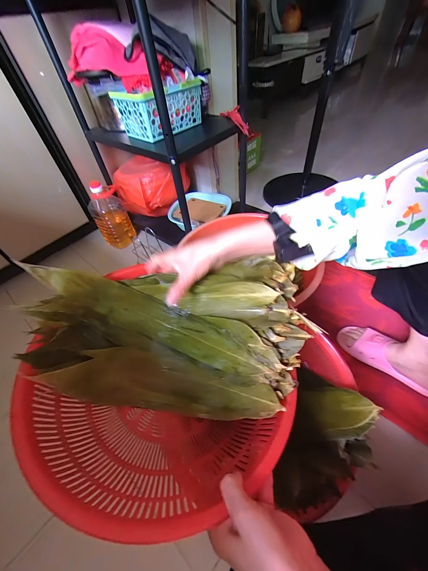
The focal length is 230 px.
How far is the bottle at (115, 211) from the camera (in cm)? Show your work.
Opposite edges: (91, 181), (126, 247)
Actual size ≈ 32.2 cm
Apparent size = √((126 − 91)² + (247 − 181)²) = 75 px
Distance from the camera = focal length × actual size ÷ apparent size = 230 × 32.2 ÷ 75 = 98.7 cm
